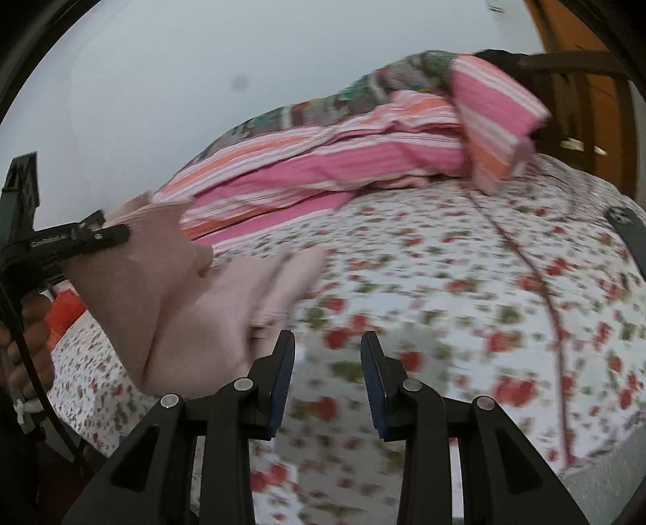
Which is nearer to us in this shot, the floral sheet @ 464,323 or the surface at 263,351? the floral sheet @ 464,323
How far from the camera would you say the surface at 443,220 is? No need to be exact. roughly 329 millimetres
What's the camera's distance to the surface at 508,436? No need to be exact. roughly 46 millimetres
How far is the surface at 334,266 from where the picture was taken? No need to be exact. roughly 303 millimetres
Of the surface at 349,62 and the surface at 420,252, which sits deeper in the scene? the surface at 349,62
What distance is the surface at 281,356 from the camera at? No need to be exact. roughly 93 millimetres
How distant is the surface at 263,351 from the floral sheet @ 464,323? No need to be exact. roughly 174 millimetres
